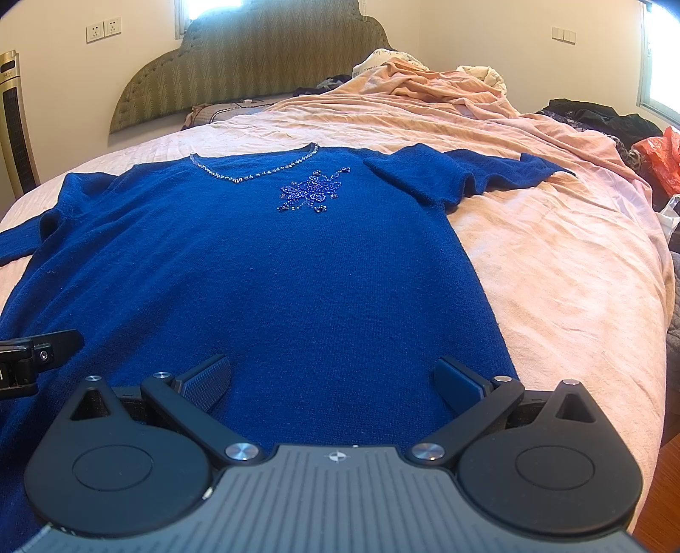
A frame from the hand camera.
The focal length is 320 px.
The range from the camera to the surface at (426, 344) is 15 cm.
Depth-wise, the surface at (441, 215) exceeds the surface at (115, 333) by 11 cm.
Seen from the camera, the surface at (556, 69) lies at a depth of 130 cm.
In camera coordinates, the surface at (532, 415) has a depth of 8 cm.
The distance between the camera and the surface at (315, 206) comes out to 27 cm.
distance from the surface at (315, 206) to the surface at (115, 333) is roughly 19 cm
